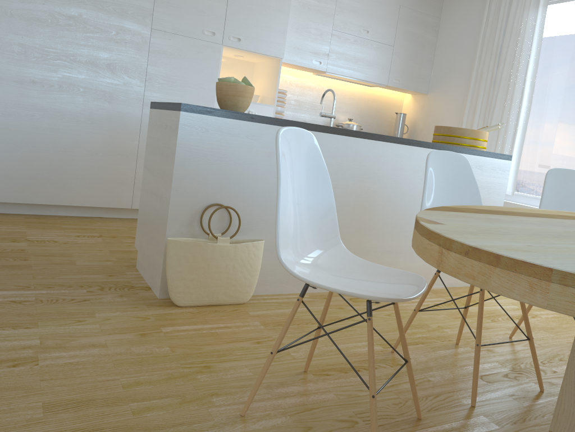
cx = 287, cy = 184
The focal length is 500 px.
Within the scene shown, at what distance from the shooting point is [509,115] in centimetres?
461

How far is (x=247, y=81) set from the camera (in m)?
2.61

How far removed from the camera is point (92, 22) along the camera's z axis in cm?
372

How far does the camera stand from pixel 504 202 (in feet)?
15.3

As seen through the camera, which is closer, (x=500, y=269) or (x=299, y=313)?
(x=500, y=269)

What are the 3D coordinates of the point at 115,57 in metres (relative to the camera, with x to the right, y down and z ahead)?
(-1.33, -0.98, 3.84)

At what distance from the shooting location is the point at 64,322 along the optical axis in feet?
6.61

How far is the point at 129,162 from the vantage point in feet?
13.2

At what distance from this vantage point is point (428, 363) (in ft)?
6.93

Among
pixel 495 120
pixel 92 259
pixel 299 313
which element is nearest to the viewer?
pixel 299 313

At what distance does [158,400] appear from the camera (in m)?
1.55

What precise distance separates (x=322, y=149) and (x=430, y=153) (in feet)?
2.32

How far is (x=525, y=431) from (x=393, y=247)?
59.0 inches

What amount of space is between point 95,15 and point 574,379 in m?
3.74

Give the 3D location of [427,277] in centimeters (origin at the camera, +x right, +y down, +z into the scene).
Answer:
(93, 61, 328)

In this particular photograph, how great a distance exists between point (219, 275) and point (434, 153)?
3.77 feet

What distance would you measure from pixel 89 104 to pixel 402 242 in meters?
2.53

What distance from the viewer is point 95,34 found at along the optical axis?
3.75 meters

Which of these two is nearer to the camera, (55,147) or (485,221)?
(485,221)

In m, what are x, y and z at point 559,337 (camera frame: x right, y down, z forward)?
(1.47, 0.82, 2.69)

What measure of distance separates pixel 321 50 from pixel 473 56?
1.61 m

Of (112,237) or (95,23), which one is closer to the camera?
(112,237)

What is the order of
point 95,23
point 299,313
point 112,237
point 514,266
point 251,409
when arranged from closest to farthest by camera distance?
point 514,266
point 251,409
point 299,313
point 112,237
point 95,23
